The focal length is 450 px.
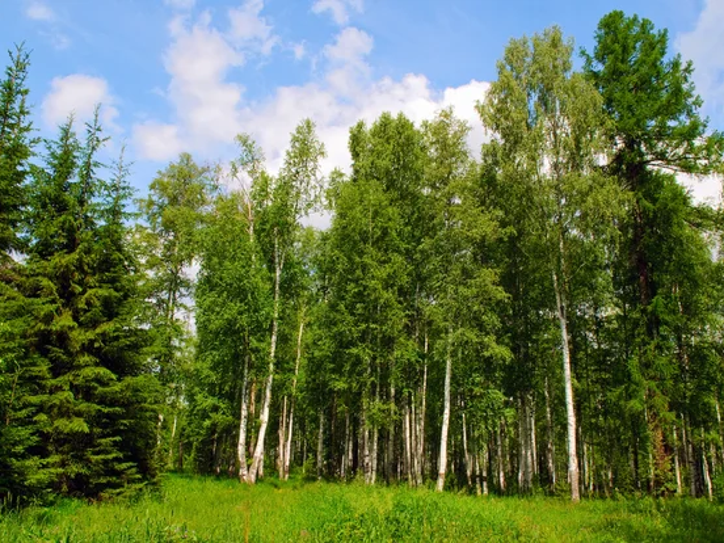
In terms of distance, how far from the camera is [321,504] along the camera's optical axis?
39.1ft

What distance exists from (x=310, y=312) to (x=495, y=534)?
62.2 ft

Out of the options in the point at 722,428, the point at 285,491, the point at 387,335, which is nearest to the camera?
the point at 285,491

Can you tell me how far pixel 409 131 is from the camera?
23.6m

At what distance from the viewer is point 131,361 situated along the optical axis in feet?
45.2

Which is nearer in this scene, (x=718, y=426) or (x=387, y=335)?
(x=387, y=335)

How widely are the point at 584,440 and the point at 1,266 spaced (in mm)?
33570

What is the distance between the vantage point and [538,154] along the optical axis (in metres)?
20.0

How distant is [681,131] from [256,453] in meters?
21.8

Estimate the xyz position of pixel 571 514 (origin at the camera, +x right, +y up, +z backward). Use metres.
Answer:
(6.00, -6.99, -13.12)

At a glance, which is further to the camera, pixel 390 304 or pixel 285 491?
pixel 390 304

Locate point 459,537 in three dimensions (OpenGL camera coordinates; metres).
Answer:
(1.97, -5.38, -9.19)

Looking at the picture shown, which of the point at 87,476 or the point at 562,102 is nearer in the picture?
the point at 87,476

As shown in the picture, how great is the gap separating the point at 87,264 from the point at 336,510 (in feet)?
32.7

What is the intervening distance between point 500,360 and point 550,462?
25.1ft

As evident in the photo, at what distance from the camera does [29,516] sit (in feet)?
29.5

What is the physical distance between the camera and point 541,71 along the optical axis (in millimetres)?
21009

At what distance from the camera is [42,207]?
1337 cm

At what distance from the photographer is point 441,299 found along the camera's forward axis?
796 inches

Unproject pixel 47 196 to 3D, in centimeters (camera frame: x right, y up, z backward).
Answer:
(-947, 227, -1335)

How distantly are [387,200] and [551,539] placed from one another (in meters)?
15.9

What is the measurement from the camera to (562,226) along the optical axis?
771 inches

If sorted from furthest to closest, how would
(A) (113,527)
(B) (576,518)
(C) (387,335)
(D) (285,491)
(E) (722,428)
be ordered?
(E) (722,428)
(C) (387,335)
(D) (285,491)
(B) (576,518)
(A) (113,527)
